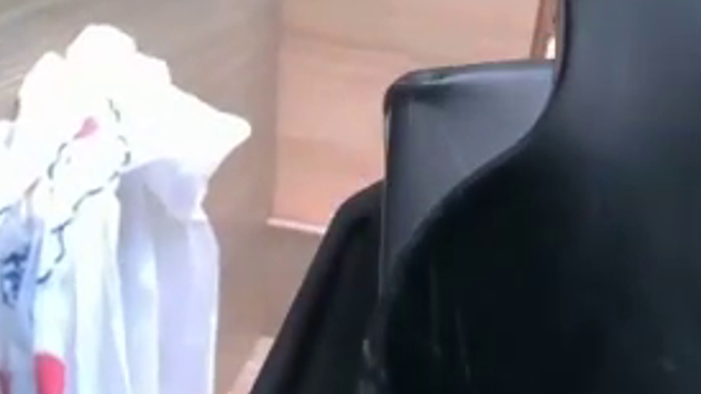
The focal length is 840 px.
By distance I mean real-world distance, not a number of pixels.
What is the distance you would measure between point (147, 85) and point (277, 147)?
1.415 ft

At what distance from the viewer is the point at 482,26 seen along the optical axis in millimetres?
794

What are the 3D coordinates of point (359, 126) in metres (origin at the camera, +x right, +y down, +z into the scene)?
(0.012, -0.071, 0.861)

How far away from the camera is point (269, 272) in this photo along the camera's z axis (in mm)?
924

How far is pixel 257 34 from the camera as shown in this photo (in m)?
0.783

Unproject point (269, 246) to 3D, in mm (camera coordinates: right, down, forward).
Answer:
(-83, 54, 913)

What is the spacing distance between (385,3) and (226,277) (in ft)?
0.979

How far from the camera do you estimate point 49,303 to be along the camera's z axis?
39.3 centimetres

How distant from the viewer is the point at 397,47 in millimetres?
821

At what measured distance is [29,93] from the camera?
42.1 cm

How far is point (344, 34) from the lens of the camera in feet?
2.718

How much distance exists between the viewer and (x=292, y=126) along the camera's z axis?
0.876 m

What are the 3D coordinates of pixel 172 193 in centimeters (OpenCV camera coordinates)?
(-11.1, -0.2, 55.4)

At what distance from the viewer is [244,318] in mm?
869
